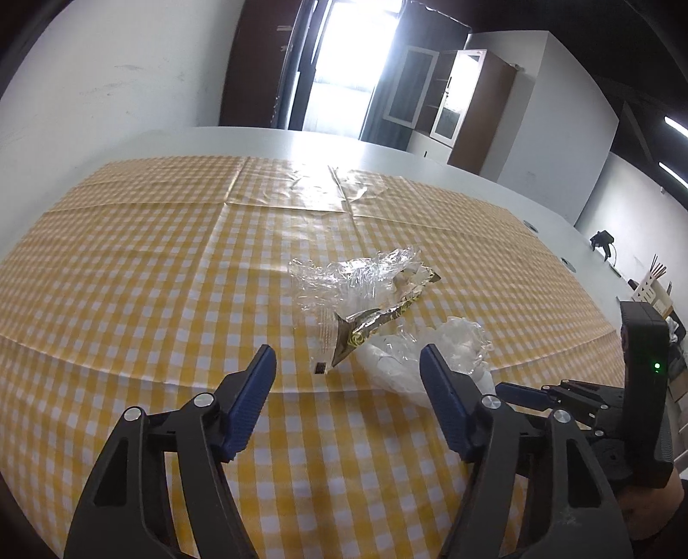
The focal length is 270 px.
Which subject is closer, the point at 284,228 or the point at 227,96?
the point at 284,228

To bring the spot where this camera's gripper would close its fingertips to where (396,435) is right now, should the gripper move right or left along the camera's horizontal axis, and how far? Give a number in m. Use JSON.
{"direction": "right", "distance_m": 0.035}

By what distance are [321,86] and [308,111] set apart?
38.7 centimetres

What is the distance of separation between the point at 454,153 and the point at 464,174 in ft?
4.802

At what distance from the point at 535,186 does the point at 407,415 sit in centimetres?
283.7

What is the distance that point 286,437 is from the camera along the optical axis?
0.467 ft

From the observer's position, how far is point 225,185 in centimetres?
37.8

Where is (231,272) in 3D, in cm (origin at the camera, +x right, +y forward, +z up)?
(-11.1, 23.9, 1.1)

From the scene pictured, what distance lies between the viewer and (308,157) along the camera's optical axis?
0.581 m

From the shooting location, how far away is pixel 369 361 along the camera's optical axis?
0.164m

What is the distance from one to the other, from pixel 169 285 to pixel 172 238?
0.083m

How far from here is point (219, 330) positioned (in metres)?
0.188

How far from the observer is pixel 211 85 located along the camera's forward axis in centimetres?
125.7

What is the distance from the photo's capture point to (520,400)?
16.9cm

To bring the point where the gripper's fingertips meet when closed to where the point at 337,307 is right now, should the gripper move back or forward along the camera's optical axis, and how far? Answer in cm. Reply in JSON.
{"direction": "forward", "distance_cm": 6.3}

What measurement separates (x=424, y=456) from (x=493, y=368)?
0.407ft

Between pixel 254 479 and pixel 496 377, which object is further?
pixel 496 377

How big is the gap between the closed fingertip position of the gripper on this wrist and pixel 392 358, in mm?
46

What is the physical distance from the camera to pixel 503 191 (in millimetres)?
1001

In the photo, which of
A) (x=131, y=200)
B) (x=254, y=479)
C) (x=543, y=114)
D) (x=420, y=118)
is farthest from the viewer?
(x=420, y=118)

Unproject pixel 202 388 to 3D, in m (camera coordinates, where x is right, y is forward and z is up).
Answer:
(-0.098, 0.150, -0.071)

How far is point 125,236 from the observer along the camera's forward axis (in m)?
0.235

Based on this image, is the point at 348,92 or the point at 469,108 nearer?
the point at 469,108

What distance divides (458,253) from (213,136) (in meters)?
0.730

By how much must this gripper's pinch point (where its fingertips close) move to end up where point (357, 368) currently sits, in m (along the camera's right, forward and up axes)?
(0.008, 0.064, -0.030)

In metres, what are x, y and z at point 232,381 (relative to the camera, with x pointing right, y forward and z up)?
(-0.043, 0.089, -0.037)

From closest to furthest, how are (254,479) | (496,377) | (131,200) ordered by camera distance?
(254,479)
(496,377)
(131,200)
